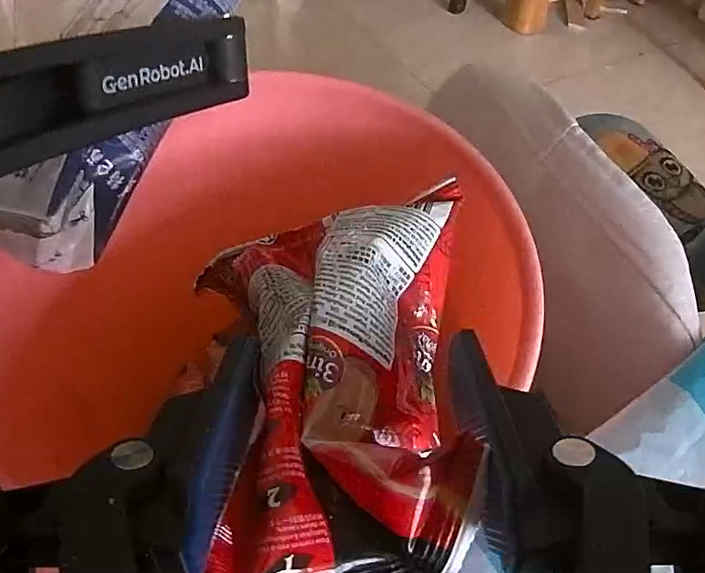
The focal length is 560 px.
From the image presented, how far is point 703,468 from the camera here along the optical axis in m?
0.187

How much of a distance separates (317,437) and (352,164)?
0.563ft

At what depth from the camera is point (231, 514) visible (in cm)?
9.3

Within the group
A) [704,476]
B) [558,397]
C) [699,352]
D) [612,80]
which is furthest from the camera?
[612,80]

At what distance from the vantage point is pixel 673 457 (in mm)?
190

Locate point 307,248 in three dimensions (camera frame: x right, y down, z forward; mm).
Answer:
(-10, -8, 126)

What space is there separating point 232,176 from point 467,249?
122 millimetres

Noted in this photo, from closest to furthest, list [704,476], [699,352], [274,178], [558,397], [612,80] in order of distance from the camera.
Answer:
[704,476] < [699,352] < [274,178] < [558,397] < [612,80]

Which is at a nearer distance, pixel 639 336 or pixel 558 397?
pixel 639 336

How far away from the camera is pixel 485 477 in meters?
0.087

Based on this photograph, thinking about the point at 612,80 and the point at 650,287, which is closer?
the point at 650,287

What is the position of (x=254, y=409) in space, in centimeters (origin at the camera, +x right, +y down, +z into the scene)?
(-1.9, 2.4, 10.5)

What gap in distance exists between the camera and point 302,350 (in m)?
0.106

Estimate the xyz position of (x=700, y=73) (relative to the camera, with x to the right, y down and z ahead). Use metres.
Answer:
(0.917, -0.526, 1.179)

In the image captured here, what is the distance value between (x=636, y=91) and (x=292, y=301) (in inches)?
49.82

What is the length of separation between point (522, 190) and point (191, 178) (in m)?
0.178

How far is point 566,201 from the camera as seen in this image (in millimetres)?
275

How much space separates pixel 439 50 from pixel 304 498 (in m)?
1.208

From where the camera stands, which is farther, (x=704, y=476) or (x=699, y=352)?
(x=699, y=352)

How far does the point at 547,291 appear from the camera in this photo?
0.967 feet

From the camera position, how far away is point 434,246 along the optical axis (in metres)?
0.126

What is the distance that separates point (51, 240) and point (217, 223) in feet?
0.481

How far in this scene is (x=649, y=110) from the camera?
1.064 m
